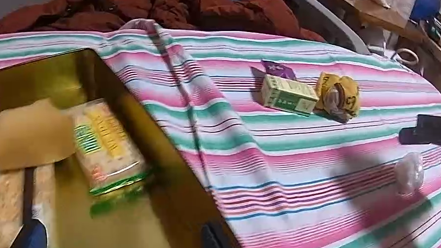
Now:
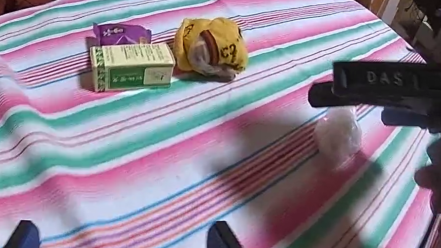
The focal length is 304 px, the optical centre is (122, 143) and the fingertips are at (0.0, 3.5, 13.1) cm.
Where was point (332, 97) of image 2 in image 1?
[414, 136]
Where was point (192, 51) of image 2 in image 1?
[328, 95]
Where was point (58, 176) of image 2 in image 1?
[254, 149]
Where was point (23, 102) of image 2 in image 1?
[223, 97]
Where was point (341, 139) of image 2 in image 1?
[410, 175]
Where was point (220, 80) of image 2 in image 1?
[338, 120]
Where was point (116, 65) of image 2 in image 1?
[285, 91]
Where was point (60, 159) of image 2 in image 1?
[253, 139]
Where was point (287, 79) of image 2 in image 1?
[379, 131]
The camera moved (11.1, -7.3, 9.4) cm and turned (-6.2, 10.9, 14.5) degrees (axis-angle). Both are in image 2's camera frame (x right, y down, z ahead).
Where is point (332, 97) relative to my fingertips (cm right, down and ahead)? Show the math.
In image 1: (414, 136)
Lens distortion: too large to triangulate
Depth: about 16.9 cm
Right of the camera: about 14.3 cm
Down from the camera: about -3.1 cm
From the fingertips = (right, down, depth) - fingertips = (14.3, -3.1, 16.9) - (0.0, 3.5, 13.1) = (14.3, -6.6, 3.8) cm
Would closing now pinch that exact spot? no
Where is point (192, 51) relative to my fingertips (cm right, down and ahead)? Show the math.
In image 1: (328, 95)
Lens distortion: too large to triangulate
Depth: about 26.5 cm
Right of the camera: about 6.5 cm
Down from the camera: about -8.5 cm
From the fingertips = (right, down, depth) - fingertips = (6.5, -8.5, 26.5) - (0.0, 3.5, 13.1) = (6.5, -12.0, 13.4) cm
Would closing now pinch that exact spot? no
